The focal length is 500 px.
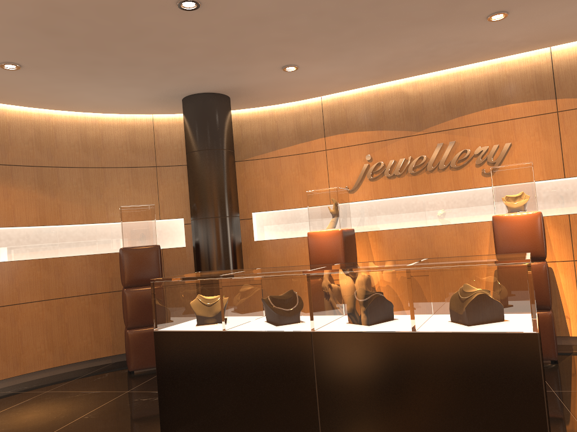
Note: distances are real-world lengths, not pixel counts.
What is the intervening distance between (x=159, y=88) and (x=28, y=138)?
183 centimetres

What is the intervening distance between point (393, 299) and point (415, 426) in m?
0.71

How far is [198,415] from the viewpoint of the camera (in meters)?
3.43

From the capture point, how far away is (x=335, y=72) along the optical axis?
5.79m

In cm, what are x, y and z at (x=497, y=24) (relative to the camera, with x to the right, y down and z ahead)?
(199, -183, 477)

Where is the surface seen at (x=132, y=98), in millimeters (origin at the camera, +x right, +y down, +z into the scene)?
(-1908, -1441, 6099)

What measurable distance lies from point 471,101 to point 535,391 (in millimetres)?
4227

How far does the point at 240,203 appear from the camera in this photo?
7075 millimetres

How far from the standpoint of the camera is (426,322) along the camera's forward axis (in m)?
2.77

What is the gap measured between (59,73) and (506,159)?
4.98 meters

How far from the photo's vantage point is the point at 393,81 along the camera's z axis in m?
6.39

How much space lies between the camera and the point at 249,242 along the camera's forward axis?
23.1 feet

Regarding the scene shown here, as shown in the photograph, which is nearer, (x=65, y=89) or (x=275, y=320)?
(x=275, y=320)

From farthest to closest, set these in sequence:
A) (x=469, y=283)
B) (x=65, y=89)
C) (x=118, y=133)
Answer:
(x=118, y=133), (x=65, y=89), (x=469, y=283)

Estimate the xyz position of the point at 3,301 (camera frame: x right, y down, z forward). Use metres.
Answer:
(-3.31, 1.00, 5.80)

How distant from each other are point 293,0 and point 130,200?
3900 mm

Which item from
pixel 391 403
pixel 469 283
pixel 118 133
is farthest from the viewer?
pixel 118 133

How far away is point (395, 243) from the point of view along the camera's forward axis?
6363 mm

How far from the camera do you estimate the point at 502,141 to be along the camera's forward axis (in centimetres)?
582

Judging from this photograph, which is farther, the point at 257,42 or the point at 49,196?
the point at 49,196

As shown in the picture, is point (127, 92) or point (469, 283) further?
point (127, 92)

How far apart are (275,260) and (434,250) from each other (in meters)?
2.16

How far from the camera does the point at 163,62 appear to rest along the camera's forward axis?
198 inches
